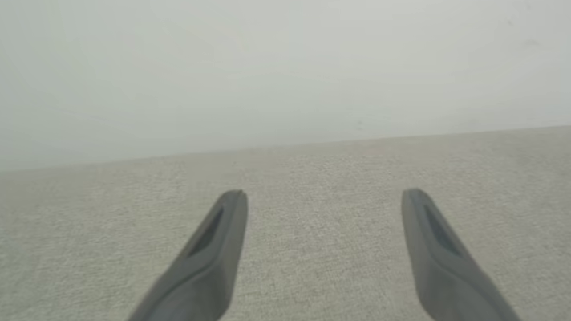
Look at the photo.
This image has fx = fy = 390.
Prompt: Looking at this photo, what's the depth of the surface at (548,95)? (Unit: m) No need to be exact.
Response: Roughly 0.62 metres.

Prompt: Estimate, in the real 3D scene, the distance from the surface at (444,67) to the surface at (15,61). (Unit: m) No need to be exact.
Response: Roughly 0.54 metres.

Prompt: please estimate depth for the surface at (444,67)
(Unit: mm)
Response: Roughly 565 millimetres.

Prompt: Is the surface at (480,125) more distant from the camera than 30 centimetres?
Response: Yes.

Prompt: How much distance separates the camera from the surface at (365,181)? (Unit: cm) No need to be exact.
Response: Roughly 33 centimetres.

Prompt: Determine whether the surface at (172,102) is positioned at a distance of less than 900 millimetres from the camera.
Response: Yes.

